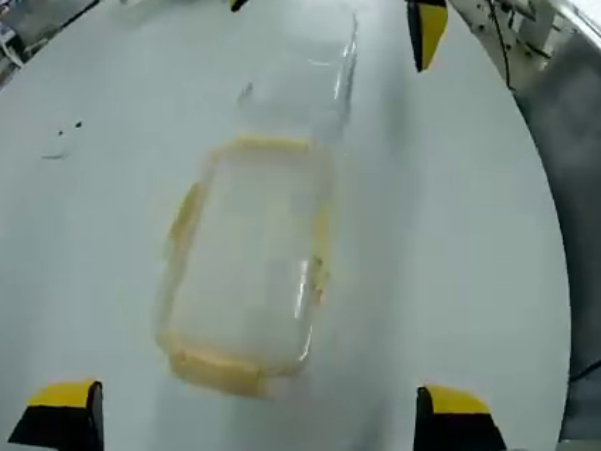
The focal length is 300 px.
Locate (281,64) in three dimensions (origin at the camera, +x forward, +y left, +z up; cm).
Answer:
(34.0, 1.9, 20.4)

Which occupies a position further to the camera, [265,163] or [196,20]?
[196,20]

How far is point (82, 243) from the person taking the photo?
226mm

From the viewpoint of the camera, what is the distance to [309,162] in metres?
0.259

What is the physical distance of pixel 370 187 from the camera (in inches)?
9.70

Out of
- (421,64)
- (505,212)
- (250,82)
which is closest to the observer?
(421,64)

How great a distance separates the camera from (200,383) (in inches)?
6.80

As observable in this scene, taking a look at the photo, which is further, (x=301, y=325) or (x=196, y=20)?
(x=196, y=20)

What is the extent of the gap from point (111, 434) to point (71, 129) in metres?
0.382

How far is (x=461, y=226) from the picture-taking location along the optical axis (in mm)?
228

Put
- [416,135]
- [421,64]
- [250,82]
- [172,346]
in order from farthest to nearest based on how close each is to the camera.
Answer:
[250,82] > [416,135] > [172,346] > [421,64]

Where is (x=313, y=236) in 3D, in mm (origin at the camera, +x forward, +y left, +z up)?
(225, -10, -8)

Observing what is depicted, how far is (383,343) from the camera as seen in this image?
0.613 feet

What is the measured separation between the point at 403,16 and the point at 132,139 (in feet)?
1.668

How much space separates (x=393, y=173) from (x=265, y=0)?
0.483m

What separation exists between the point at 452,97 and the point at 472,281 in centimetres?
23.3

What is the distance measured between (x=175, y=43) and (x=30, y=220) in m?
0.354

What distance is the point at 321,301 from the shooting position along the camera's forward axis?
202 mm

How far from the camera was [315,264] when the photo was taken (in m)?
0.214

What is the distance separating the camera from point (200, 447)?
0.152 meters

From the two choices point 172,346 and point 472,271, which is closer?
point 172,346

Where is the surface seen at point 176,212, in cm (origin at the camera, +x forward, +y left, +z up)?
(23.8, 10.4, 1.2)

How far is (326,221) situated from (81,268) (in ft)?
0.717
